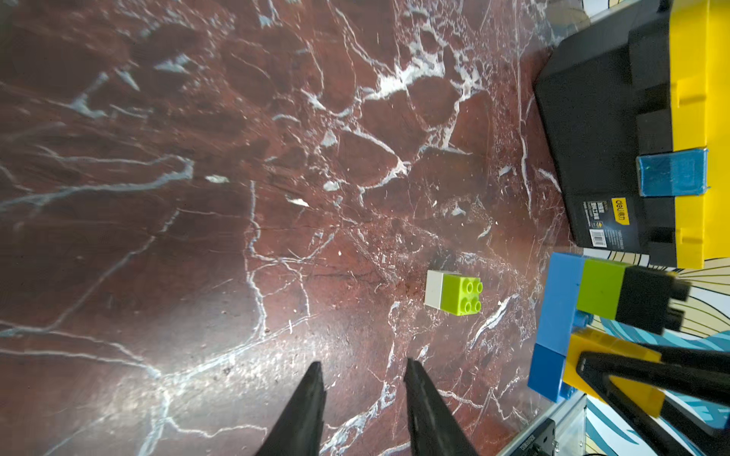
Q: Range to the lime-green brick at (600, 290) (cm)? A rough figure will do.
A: 16 centimeters.
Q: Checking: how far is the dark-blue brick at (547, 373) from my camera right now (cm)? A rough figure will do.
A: 18 centimeters.
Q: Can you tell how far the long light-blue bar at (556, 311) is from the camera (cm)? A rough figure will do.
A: 18 centimeters.
